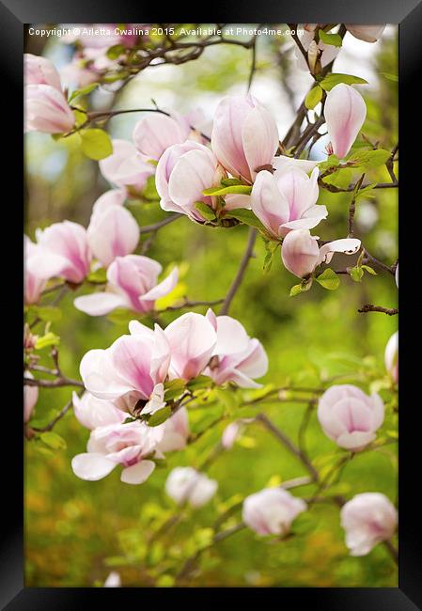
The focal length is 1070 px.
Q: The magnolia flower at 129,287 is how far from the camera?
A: 1112 millimeters.
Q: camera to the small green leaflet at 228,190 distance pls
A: 886 millimeters.
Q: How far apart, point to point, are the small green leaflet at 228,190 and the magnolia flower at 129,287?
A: 259 millimeters.
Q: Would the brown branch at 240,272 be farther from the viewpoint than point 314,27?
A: Yes.
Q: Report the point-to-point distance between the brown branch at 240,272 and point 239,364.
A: 220 millimeters.
